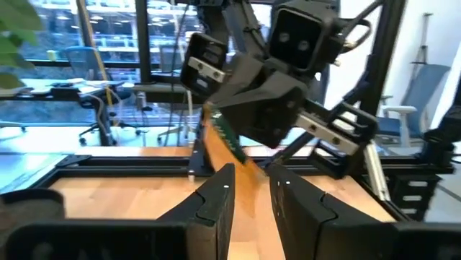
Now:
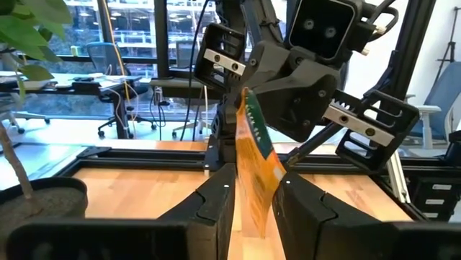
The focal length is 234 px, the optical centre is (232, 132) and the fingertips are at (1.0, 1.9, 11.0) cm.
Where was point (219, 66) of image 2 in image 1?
[202, 74]
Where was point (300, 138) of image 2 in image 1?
[272, 145]
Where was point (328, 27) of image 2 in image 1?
[302, 40]
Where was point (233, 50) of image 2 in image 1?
[215, 59]
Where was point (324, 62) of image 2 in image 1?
[298, 72]
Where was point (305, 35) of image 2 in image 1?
[280, 47]
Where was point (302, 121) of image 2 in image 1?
[273, 130]
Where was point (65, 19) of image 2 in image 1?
[36, 26]
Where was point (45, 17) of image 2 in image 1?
[15, 24]
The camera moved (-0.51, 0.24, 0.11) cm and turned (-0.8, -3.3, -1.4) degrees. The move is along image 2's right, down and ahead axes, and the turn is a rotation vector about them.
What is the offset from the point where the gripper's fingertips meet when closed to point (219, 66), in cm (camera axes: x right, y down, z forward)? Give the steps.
In image 1: (202, 74)
Lens distortion: small
Corrected for the turn = (202, 74) rotated by (0.8, 3.3, 1.4) degrees = (217, 70)
Disparity in y = 70 − 66 = 4 px, too small to triangulate
Estimated depth ≈ 23.1 cm
Right of the camera = (x − centre x) × depth / focal length = (219 − 232) × 23.1 / 234 = -1.3 cm
Down from the camera = (y − centre y) × depth / focal length = (66 − 132) × 23.1 / 234 = -6.5 cm
From the fingertips = (right, down, depth) − fingertips = (-1.3, -6.5, 23.1) − (1.0, 1.9, 11.0) = (-2.3, -8.4, 12.1) cm
Would the fingertips close on that exact spot? no
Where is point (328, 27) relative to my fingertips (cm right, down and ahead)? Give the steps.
In image 1: (302, 40)
Lens distortion: small
Corrected for the turn = (302, 40) rotated by (0.8, 3.3, 1.4) degrees = (320, 36)
Disparity in y = 36 − 27 = 9 px, too small to triangulate
Estimated depth ≈ 18.5 cm
Right of the camera = (x − centre x) × depth / focal length = (328 − 232) × 18.5 / 234 = 7.6 cm
Down from the camera = (y − centre y) × depth / focal length = (27 − 132) × 18.5 / 234 = -8.3 cm
From the fingertips = (right, down, depth) − fingertips = (7.6, -8.3, 18.5) − (1.0, 1.9, 11.0) = (6.6, -10.2, 7.5) cm
Would the fingertips close on that exact spot? no
